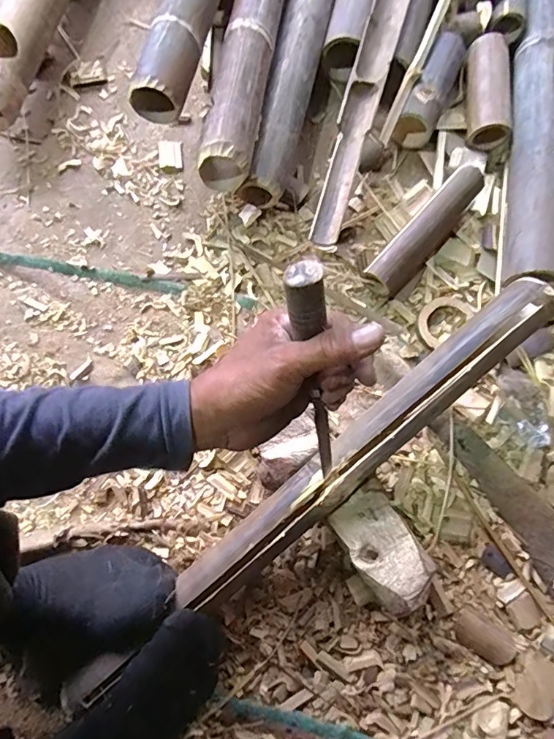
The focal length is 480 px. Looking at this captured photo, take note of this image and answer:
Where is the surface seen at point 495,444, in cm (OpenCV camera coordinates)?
(26.4, 9.3, 58.0)

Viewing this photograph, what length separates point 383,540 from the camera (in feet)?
1.696

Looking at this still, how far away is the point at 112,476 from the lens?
1.832 feet

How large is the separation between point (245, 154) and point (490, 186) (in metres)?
0.360

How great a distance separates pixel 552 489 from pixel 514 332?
206 millimetres

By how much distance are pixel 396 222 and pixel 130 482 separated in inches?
19.14

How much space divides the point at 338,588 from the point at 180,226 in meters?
0.503

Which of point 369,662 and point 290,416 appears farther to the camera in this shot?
point 369,662

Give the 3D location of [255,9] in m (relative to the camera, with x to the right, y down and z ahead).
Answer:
(-0.028, -0.446, 0.617)

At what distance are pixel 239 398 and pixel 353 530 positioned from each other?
0.283 m

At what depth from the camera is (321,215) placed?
603mm

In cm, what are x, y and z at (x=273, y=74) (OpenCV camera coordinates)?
(-0.6, -37.5, 63.1)

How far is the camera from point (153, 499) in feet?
1.812

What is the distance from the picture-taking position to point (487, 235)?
66.0 cm

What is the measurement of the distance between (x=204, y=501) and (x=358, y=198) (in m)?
0.453

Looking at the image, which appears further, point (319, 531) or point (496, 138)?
point (496, 138)

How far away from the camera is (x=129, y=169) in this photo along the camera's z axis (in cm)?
66.7

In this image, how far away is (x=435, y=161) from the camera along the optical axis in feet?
2.254

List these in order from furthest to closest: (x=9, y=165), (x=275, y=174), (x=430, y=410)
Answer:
(x=9, y=165)
(x=275, y=174)
(x=430, y=410)

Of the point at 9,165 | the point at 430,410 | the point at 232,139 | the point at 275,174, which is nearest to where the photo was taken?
the point at 430,410

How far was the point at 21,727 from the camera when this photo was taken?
48.1 cm

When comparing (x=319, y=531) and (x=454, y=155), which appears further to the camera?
(x=454, y=155)

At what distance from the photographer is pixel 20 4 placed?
62.7 cm
